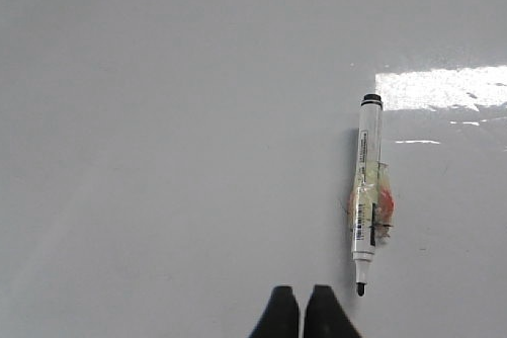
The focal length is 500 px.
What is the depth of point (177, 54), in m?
0.40
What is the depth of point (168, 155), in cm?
36.8
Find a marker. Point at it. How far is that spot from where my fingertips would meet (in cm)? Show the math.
Where the fingertips would meet: pixel (300, 322), depth ≈ 11.6 cm
Marker: pixel (365, 195), depth ≈ 32.2 cm
Ahead = object depth − fingertip depth = 32.2 − 11.6 = 20.6 cm
Right of the fingertips ≈ 4.2 cm
Down from the fingertips ≈ -2.3 cm
Total distance = √(ahead² + right² + down²) = √(20.6² + 4.2² + (-2.3)²) = 21.1 cm
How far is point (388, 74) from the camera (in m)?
0.39
